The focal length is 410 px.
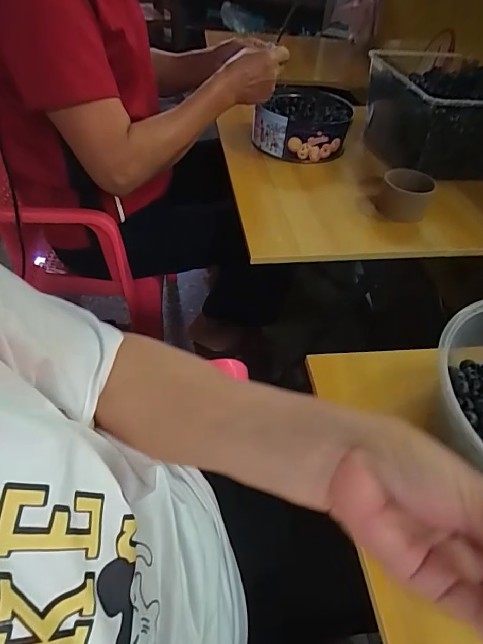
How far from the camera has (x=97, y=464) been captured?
237 millimetres

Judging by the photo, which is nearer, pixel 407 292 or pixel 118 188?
pixel 118 188

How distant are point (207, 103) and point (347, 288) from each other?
2.219 feet

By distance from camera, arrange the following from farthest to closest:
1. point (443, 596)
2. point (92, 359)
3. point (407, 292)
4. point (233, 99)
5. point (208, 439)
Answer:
point (407, 292) → point (233, 99) → point (92, 359) → point (208, 439) → point (443, 596)

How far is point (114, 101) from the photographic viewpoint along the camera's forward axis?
0.612 meters

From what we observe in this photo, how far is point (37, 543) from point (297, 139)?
2.538 feet

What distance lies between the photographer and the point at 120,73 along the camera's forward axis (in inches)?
26.78

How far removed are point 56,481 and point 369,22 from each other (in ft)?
6.904

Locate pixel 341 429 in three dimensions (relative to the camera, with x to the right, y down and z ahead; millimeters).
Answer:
(54, 58, 222)

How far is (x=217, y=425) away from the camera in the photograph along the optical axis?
0.858 ft

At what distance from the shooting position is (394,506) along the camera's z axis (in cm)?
20.5

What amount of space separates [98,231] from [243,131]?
1.390 ft

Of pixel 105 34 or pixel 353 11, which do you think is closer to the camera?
pixel 105 34

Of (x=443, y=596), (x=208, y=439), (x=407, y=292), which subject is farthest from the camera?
(x=407, y=292)

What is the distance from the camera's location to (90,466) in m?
0.231

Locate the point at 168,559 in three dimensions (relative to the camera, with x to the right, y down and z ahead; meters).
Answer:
(-0.057, 0.183, 0.319)

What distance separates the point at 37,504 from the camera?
197 mm

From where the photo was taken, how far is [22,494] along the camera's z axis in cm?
19.3

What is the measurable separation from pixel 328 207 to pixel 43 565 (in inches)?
26.73

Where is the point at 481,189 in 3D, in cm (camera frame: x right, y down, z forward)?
(46.2, -25.5, 79.5)

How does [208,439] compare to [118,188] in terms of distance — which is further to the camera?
[118,188]

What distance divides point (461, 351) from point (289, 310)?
31.92 inches

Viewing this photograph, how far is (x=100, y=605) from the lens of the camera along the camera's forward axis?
0.695 feet
